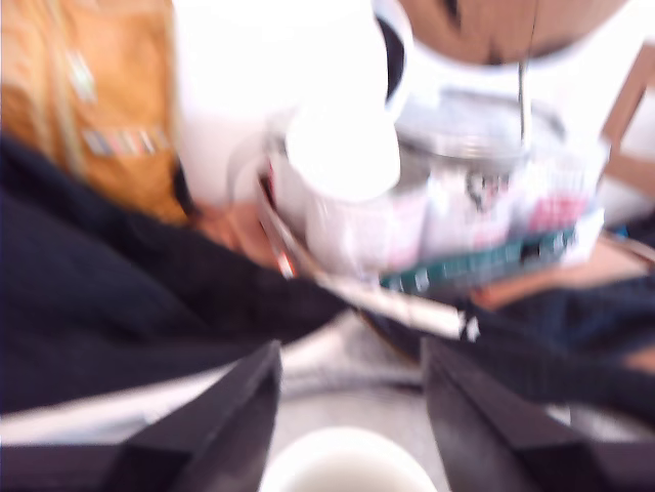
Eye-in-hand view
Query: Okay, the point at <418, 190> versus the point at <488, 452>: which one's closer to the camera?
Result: The point at <488, 452>
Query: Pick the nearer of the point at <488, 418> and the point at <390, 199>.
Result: The point at <488, 418>
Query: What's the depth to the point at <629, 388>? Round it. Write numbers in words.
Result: Thirty-four centimetres
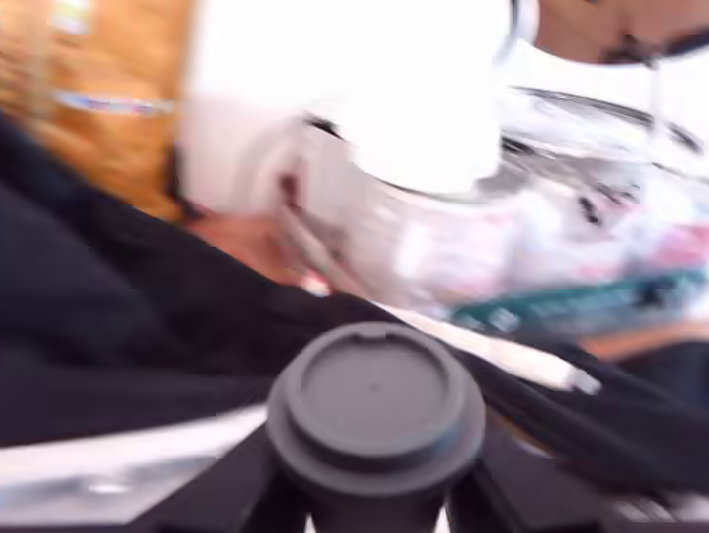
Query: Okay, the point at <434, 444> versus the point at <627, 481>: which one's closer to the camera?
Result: The point at <434, 444>
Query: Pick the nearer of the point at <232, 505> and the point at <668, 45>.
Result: The point at <232, 505>
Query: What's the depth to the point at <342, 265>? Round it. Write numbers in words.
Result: Forty-four centimetres
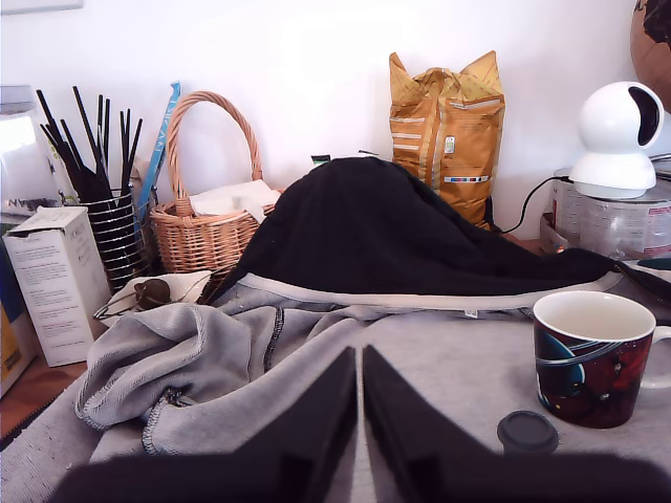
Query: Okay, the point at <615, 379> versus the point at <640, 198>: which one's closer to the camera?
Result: The point at <615, 379>
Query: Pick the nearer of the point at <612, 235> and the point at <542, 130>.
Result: The point at <612, 235>
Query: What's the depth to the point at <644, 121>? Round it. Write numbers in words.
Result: Fifty-four centimetres
